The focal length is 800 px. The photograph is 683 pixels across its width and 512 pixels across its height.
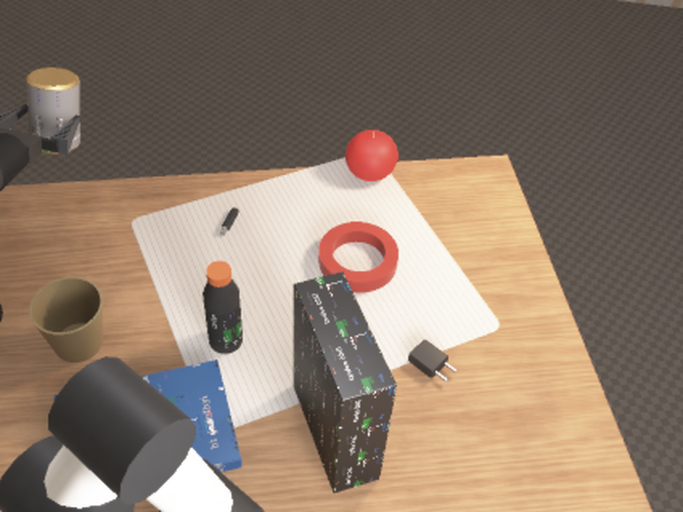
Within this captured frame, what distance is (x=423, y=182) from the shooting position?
4.192 ft

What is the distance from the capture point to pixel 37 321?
988 millimetres

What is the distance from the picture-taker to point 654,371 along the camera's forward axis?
2104 millimetres

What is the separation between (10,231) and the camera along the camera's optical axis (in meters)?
1.17

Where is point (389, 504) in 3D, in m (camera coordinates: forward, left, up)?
(0.931, -0.054, -0.283)

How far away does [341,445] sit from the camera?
84.8 centimetres

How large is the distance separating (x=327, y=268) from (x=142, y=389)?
2.015 ft

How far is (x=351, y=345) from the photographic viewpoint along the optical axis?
0.82 meters

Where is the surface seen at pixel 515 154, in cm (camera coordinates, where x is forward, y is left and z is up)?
(261.9, -55.7, 32.7)

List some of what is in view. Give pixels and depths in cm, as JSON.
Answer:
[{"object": "cup", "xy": [69, 313], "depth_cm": 104.9}, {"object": "charger", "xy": [429, 360], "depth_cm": 103.9}, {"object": "box", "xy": [341, 381], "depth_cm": 79.1}]

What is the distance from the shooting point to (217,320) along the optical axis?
3.257 feet

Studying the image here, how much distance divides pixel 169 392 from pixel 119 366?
0.46m

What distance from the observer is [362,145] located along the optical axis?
1.22m
